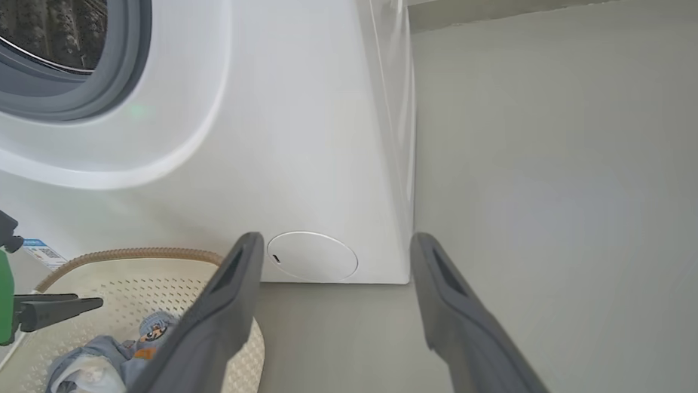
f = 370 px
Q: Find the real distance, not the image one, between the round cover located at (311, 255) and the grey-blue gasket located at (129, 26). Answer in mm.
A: 268 millimetres.
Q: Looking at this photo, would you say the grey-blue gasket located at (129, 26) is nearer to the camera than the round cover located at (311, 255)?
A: Yes.
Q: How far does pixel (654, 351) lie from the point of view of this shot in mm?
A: 347 millimetres.
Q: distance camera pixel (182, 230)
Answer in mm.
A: 401 millimetres.
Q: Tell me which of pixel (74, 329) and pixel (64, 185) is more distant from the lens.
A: Pixel (74, 329).
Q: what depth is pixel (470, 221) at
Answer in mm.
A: 489 millimetres.
